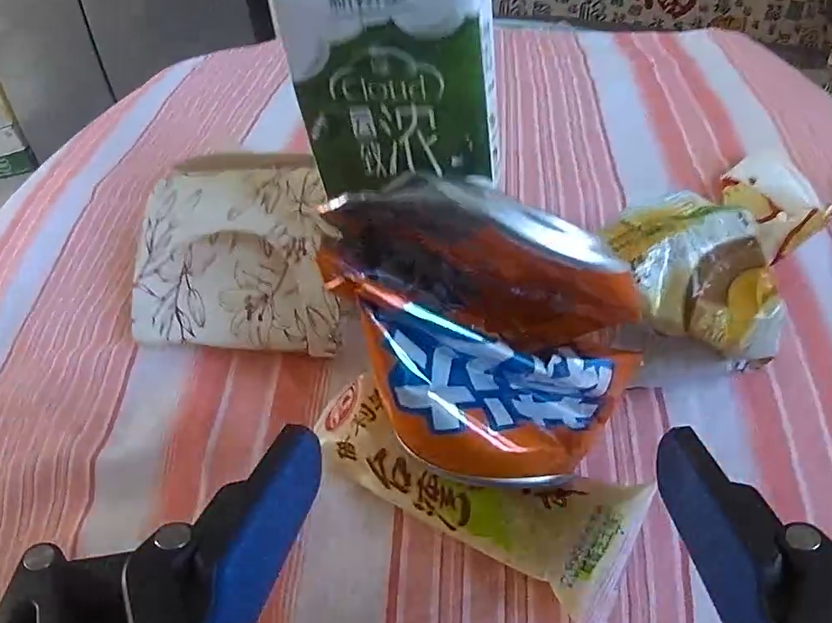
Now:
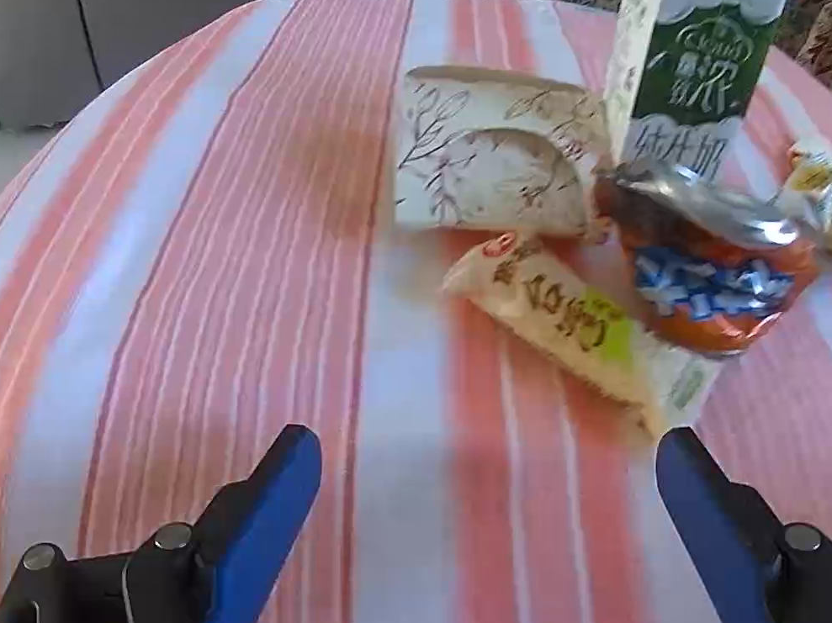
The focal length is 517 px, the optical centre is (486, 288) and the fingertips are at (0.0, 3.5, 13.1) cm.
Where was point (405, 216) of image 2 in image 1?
[138, 335]
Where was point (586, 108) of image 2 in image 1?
[317, 192]
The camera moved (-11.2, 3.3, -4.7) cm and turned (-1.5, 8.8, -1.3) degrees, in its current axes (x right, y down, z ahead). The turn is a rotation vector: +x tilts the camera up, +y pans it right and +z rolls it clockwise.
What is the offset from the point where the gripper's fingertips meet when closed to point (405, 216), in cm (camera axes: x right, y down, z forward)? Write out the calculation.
Same point in image 1: (138, 335)
Lens distortion: too large to triangulate
Depth by eye ~ 17.7 cm
Right of the camera = (x - centre x) * depth / focal length = (405 - 486) * 17.7 / 517 = -2.8 cm
Down from the camera = (y - centre y) * depth / focal length = (216 - 288) * 17.7 / 517 = -2.5 cm
Offset = (right, down, depth) - fingertips = (-2.8, -2.5, 17.7) - (0.0, 3.5, 13.1) = (-2.8, -6.0, 4.6) cm
Would the fingertips close on that exact spot? no
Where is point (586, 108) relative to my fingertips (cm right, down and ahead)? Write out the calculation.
Same point in image 1: (317, 192)
Lens distortion: small
With the camera's turn undone = (317, 192) rotated by (1.5, -8.8, 1.3) degrees = (225, 166)
Disparity in x = 225 - 586 = -361 px
Pixels from centre = 225 - 486 = -261 px
Depth = (focal length * move right - pixels from centre * move ahead) / disparity = (517 * (-11.2) - (-261) * (-4.7)) / (-361) = (-5790.4 - 1226.7) / (-361) = -7017.1 / (-361) = 19.4 cm
Right of the camera ~ 4.0 cm
Down from the camera ~ -7.1 cm
Offset = (right, down, depth) - fingertips = (4.0, -7.1, 19.4) - (0.0, 3.5, 13.1) = (4.0, -10.6, 6.3) cm
Would the fingertips close on that exact spot? no
